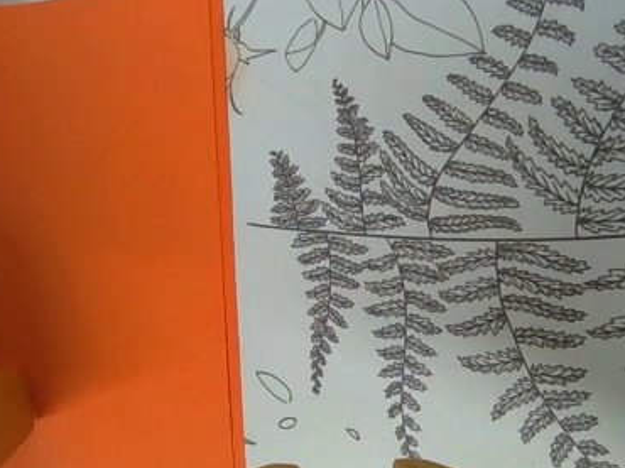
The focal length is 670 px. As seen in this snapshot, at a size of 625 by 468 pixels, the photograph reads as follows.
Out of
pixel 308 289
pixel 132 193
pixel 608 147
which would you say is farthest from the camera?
pixel 132 193

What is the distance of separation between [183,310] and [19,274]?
0.061m

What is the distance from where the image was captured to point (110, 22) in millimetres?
156

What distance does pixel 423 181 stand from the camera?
0.388ft

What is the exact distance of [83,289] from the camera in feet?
0.562

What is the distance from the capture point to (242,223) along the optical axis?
5.56 inches

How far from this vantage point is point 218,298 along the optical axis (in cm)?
14.6

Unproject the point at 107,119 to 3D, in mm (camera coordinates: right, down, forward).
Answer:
(-48, -27, 160)

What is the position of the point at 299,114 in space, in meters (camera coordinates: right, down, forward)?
(-0.002, -0.023, 0.131)

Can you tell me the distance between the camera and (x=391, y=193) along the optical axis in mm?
122

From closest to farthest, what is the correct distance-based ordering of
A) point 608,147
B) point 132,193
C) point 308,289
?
point 608,147
point 308,289
point 132,193

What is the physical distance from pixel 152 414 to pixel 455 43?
111mm

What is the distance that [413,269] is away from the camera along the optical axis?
0.121 meters

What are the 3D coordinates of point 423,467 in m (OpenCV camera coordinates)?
(0.015, 0.031, 0.086)

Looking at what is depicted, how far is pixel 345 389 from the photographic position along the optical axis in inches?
5.16

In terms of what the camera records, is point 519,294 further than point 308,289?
No

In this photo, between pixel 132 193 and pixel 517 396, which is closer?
pixel 517 396

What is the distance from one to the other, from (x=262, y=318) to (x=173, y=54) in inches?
2.37

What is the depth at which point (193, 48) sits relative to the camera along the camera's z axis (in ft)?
0.471

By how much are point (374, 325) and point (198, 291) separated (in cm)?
4.4

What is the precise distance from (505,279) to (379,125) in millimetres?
36

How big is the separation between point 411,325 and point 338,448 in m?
0.032

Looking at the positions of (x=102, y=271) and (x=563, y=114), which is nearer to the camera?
(x=563, y=114)
